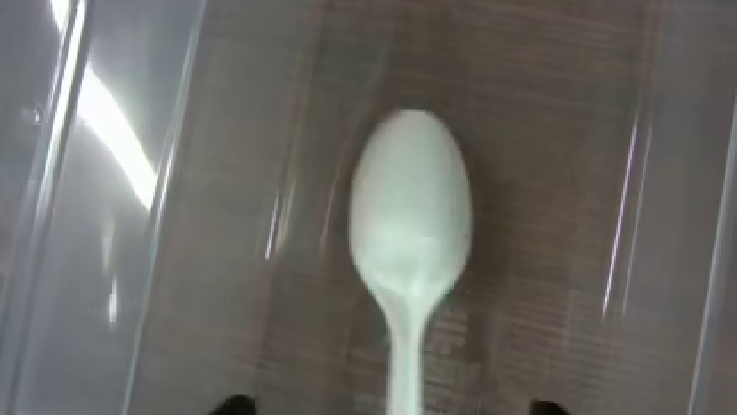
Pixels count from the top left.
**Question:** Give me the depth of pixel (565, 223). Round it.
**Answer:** 0.19m.

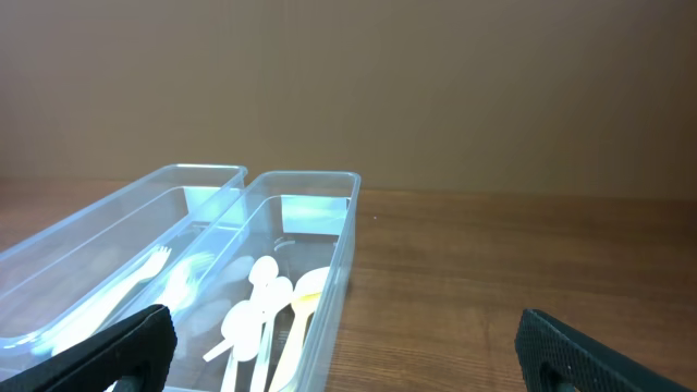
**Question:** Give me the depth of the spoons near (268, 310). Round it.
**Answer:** 0.35m.

